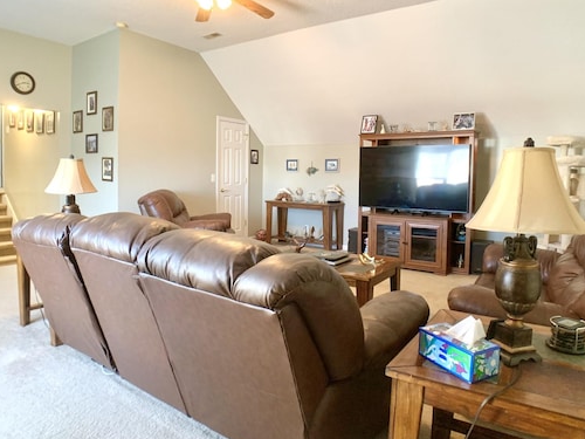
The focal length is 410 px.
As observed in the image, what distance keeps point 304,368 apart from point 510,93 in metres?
4.51

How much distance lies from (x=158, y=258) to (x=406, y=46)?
4107 millimetres

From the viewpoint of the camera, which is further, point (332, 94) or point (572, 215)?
point (332, 94)

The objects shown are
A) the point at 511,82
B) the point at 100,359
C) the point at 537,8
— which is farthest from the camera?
the point at 511,82

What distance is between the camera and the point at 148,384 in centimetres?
206

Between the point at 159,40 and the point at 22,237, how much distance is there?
156 inches

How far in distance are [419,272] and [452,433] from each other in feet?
11.0

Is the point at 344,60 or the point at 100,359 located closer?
the point at 100,359

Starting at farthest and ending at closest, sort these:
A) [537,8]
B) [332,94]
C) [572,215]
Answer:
[332,94] → [537,8] → [572,215]

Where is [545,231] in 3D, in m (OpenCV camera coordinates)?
(0.80, 0.04, 1.26)

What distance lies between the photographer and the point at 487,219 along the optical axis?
1.35 meters

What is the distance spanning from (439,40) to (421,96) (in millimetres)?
870

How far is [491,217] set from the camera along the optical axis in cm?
134

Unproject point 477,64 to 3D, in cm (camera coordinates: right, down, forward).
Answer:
(206, -172, 440)

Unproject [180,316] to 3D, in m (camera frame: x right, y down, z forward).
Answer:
(-0.40, 0.35, 1.50)

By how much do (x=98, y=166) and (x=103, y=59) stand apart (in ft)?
4.55

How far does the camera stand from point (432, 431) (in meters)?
1.78

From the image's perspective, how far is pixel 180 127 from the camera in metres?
5.89

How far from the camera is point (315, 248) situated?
21.3ft

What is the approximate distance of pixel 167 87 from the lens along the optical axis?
5.65 m

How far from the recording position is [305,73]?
549 centimetres

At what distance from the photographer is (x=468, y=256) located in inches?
193
